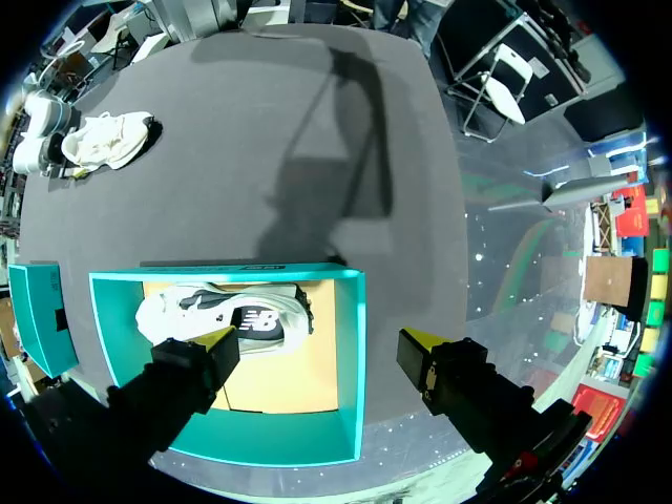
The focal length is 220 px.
| viewer distance to pixel (382, 122) (inches) | 14.7 |
| pixel (401, 127) depth value (inches) | 14.9 |
| pixel (207, 288) observed depth (inches) | 11.1 |
| camera range to pixel (456, 100) (inches) | 50.3 |
| camera range to pixel (260, 184) (inches) | 13.5 |
| depth of pixel (319, 215) (inches) | 14.0 |
